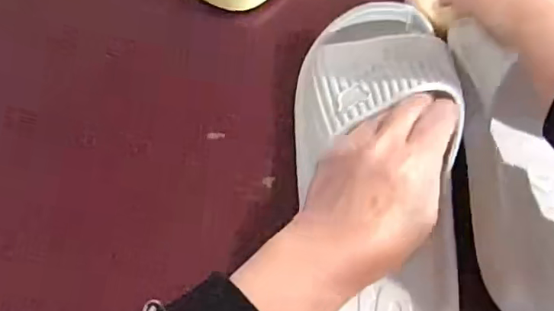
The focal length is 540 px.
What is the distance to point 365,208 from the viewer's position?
302mm

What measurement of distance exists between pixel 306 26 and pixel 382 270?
0.884ft

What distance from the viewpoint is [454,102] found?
0.343 metres

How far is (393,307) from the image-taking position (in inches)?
13.50

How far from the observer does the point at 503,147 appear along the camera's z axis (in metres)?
0.443

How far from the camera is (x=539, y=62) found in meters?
0.312

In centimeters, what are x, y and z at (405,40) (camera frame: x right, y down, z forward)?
(9.4, -8.6, 40.2)

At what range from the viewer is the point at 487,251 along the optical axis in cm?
35.4

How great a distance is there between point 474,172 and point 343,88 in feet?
0.347

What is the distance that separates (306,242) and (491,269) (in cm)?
12.6

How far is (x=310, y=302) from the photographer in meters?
0.302

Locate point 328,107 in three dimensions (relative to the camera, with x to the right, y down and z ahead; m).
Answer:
(0.036, -0.034, 0.380)

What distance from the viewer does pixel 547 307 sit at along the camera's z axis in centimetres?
33.7

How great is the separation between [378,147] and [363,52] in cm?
12.7

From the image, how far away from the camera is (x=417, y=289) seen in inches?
13.47

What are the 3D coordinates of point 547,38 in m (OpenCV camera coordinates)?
(0.150, -0.065, 0.306)

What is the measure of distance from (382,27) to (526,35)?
132 mm
